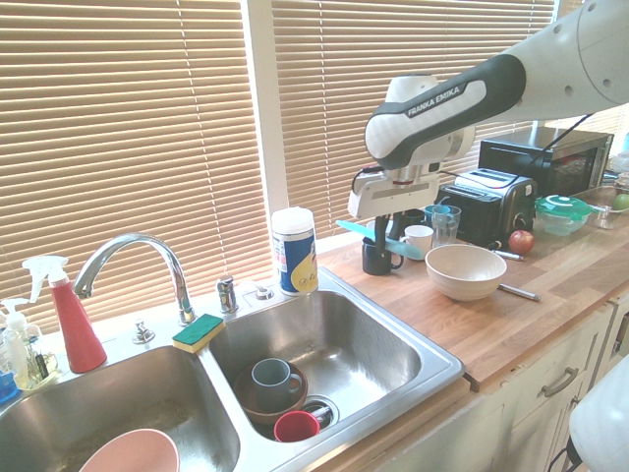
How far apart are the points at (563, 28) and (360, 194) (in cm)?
39.9
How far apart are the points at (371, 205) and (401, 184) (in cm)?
7.6
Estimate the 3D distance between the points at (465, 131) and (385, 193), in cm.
19.3
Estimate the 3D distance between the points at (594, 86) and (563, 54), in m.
0.05
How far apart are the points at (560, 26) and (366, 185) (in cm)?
37.8
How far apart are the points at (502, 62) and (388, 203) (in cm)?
36.4
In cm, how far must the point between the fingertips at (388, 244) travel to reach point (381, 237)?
2.6
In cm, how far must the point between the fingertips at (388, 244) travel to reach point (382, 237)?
2.7
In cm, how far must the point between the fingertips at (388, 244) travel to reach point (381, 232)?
3.7
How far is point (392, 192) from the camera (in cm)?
76.1
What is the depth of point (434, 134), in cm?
51.8
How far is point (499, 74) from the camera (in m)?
0.43
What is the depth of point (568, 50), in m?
0.39
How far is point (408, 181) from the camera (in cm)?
74.8
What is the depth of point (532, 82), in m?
0.42
